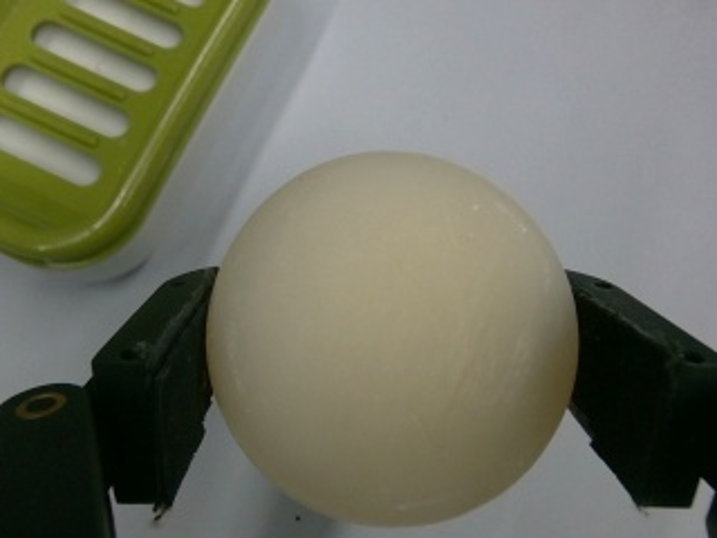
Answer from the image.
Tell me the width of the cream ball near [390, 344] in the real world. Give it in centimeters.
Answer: Around 6.1 cm
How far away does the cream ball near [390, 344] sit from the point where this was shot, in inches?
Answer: Around 2.9 in
